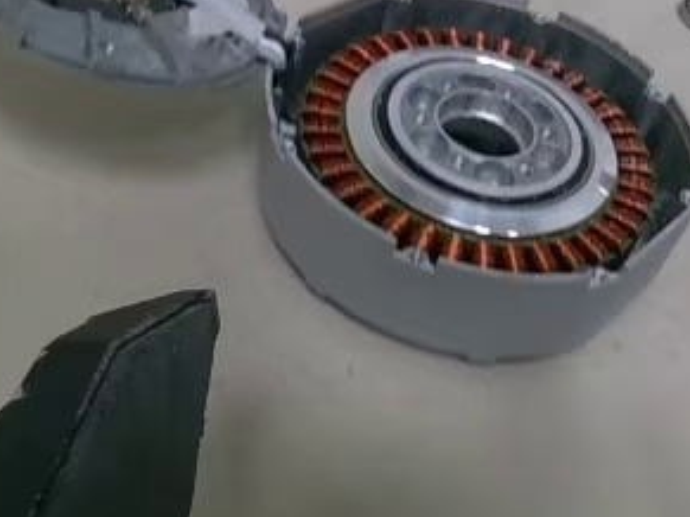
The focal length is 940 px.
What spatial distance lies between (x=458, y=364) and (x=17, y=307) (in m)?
0.08

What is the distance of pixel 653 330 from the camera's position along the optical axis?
19.3 cm

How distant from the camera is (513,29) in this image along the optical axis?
0.21 metres

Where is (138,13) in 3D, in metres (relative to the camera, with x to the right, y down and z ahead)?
(-0.037, -0.044, 0.168)

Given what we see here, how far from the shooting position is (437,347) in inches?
6.89

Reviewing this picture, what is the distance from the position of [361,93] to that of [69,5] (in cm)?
5.7

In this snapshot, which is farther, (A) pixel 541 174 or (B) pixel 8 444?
(A) pixel 541 174

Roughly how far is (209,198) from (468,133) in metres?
0.05

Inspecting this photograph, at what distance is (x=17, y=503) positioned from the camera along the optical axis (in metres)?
0.07

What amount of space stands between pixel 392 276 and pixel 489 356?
28 mm

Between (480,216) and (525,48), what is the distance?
5.6cm

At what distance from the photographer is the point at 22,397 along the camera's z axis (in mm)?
75

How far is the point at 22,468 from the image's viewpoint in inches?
2.67

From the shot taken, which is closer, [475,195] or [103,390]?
[103,390]

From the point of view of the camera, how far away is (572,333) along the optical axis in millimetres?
177

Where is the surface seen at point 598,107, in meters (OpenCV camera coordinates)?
(0.056, -0.033, 0.201)

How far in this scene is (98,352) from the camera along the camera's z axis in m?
0.08

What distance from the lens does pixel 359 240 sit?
160 millimetres

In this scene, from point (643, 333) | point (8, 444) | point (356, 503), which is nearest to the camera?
point (8, 444)

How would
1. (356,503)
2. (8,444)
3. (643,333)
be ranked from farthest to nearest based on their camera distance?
(643,333), (356,503), (8,444)

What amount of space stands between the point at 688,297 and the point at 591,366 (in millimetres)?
34

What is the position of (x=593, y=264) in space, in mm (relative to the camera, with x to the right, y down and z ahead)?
(46, 1, 170)
